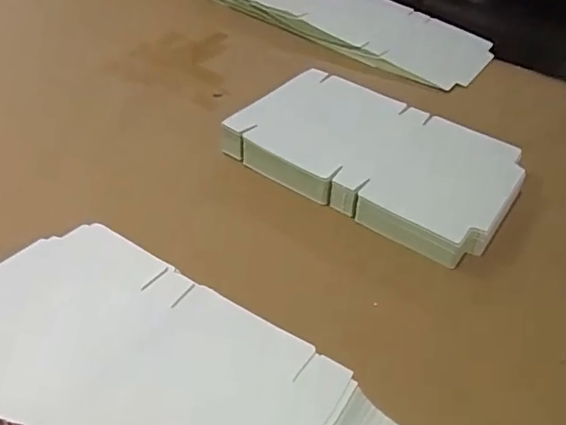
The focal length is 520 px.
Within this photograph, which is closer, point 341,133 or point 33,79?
point 341,133

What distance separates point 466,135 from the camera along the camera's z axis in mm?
950

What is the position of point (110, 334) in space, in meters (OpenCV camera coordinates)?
(-0.209, 0.149, 0.634)

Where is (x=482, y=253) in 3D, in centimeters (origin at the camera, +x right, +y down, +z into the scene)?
(31.7, 6.5, 81.2)

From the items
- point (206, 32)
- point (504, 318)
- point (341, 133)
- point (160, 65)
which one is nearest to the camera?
point (504, 318)

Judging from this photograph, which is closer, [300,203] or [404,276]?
[404,276]

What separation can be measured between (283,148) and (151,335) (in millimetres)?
448

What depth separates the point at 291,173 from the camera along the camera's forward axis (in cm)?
86.9

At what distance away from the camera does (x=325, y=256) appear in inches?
34.21

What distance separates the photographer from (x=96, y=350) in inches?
24.99

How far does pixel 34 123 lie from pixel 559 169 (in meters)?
1.36

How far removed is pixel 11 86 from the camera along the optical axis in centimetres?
149.1

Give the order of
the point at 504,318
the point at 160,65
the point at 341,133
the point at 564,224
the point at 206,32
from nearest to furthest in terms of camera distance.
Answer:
the point at 504,318
the point at 564,224
the point at 341,133
the point at 160,65
the point at 206,32

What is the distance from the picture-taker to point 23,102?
4.952ft

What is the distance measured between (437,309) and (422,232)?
120 mm

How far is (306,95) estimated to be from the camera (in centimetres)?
101.6

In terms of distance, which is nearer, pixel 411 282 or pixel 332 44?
pixel 411 282

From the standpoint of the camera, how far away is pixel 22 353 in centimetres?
62.7

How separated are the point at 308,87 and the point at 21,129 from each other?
3.065 feet

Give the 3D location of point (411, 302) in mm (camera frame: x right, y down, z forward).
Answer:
(200, 140, 795)

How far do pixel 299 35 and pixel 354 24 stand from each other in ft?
1.00

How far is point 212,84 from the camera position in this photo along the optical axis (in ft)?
3.69

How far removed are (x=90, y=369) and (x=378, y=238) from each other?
0.46 meters
